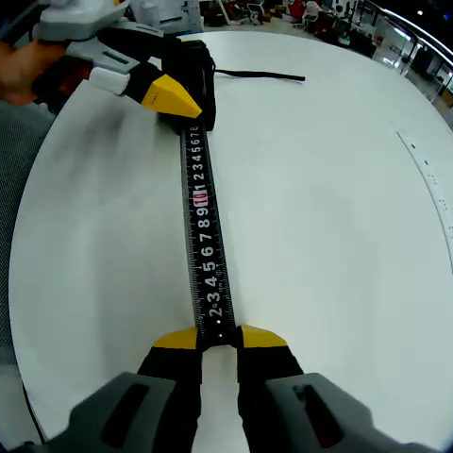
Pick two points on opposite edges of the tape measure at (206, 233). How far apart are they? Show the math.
True size: about 2.1 cm
Opposite edges: (186, 236), (220, 231)
Size in pixels = sqrt((220 - 186)^2 + (236 - 231)^2) = 34 px
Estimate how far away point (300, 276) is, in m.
0.14
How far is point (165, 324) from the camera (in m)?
0.13
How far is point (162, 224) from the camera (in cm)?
15.2
